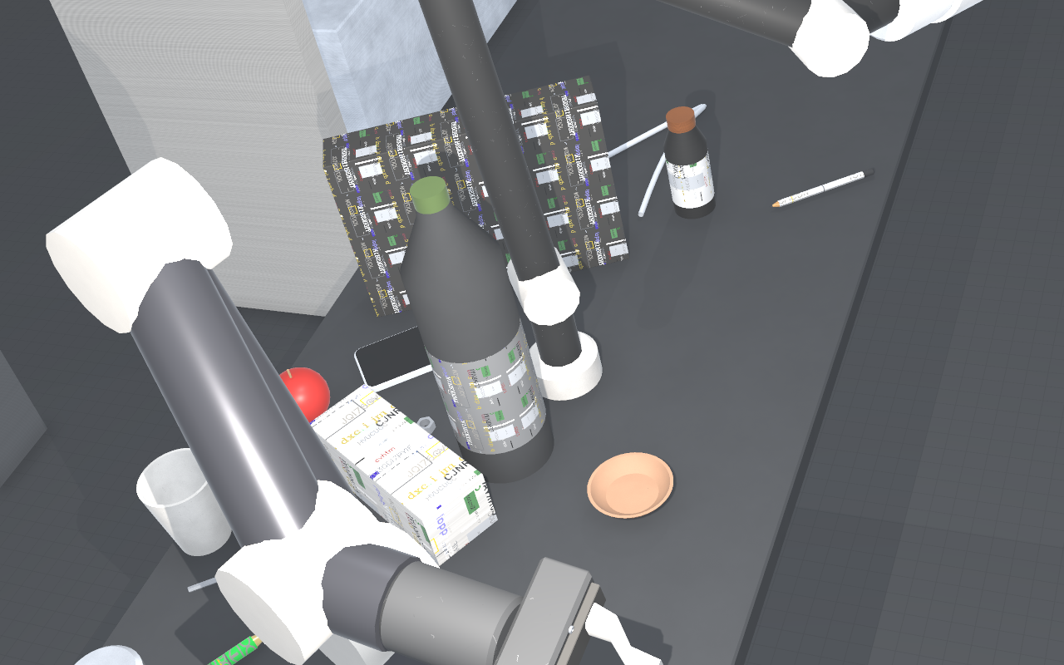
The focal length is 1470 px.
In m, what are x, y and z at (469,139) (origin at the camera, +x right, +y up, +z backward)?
(-0.053, 0.164, -1.249)

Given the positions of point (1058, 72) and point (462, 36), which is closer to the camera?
point (462, 36)

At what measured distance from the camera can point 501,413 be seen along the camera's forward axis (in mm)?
1305

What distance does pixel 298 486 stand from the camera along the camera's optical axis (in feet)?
3.114

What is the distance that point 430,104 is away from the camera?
3212 millimetres

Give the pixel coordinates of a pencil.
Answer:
(824,188)

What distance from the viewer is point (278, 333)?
279.3 cm

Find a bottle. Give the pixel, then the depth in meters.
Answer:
[688, 165], 1.552 meters

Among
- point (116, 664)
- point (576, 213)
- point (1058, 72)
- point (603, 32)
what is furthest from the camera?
point (1058, 72)

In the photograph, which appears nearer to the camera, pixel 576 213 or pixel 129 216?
pixel 129 216

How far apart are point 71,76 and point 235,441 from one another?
10.047 feet

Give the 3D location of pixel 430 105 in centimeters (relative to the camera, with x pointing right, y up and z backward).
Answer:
(-22.2, 49.5, -321.3)

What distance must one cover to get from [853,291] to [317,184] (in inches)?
51.44

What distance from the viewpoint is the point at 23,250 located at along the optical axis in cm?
318.9

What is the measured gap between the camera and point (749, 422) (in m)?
1.357

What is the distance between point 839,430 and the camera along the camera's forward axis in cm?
232.1

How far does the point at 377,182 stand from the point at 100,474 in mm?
1343

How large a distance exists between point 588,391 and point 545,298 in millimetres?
127

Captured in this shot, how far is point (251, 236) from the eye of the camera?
8.900 feet
